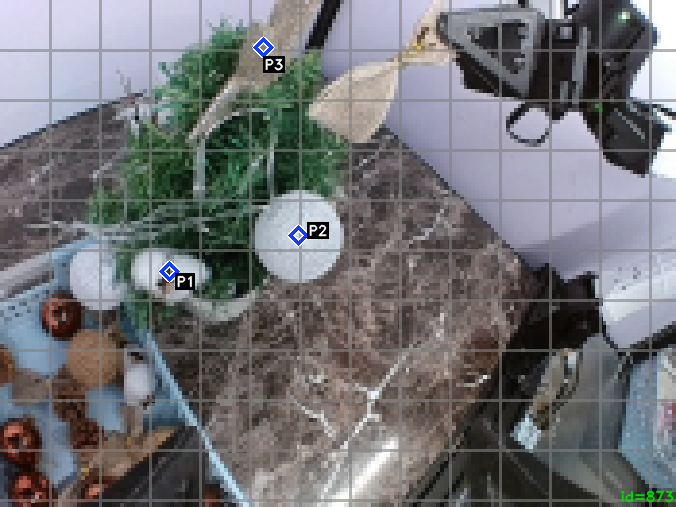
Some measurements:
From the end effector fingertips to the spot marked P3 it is 0.154 m.
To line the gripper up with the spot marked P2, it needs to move 0.019 m to the left.
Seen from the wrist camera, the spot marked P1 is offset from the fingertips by 0.101 m to the left.
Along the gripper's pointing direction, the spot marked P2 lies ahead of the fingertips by 0.111 m.
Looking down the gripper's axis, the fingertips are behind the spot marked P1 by 0.123 m.
